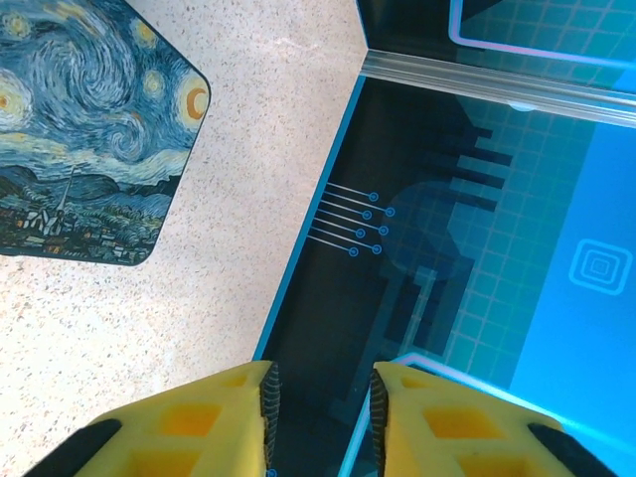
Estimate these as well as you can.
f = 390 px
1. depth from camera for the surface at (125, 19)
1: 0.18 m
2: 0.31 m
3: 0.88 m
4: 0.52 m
1
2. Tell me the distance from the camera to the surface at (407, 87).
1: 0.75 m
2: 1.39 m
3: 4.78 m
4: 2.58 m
1
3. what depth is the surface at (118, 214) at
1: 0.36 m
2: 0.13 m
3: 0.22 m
3
